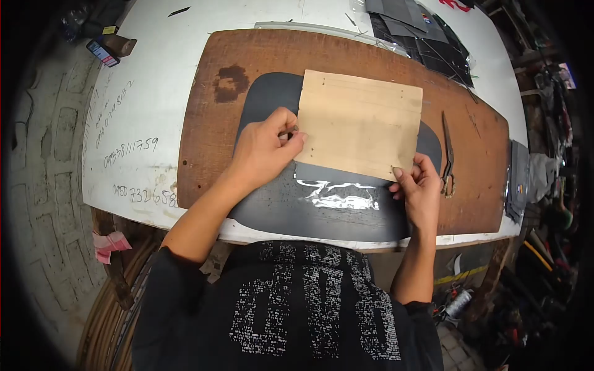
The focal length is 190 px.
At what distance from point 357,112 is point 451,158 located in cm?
25.0

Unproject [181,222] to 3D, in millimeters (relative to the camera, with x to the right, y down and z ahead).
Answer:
(-190, 54, 261)

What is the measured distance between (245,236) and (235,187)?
0.143 m

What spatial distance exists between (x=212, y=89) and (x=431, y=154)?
1.554 ft

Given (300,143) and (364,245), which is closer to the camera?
(300,143)

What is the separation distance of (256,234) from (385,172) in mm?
264

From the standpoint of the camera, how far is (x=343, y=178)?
0.326m

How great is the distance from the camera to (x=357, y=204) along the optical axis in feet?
1.073

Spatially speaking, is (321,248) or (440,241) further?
(440,241)

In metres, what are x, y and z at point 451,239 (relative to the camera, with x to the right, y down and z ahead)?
(0.391, 0.129, 0.364)

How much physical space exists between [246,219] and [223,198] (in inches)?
3.24

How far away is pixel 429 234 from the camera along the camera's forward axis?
9.82 inches

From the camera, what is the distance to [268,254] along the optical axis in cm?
30.4

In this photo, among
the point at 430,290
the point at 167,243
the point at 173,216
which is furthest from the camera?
the point at 173,216

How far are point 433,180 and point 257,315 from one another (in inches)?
11.79

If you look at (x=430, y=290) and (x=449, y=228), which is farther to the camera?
(x=449, y=228)

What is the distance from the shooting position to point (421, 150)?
35.3 cm

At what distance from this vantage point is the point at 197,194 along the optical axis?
0.326 metres

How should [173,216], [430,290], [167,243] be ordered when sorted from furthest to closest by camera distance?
[173,216] > [430,290] > [167,243]

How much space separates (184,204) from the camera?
32.6 centimetres

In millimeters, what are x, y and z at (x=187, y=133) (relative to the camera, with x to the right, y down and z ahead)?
(-214, -107, 308)

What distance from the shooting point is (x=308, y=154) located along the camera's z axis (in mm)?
314

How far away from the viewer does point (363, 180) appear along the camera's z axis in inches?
12.92
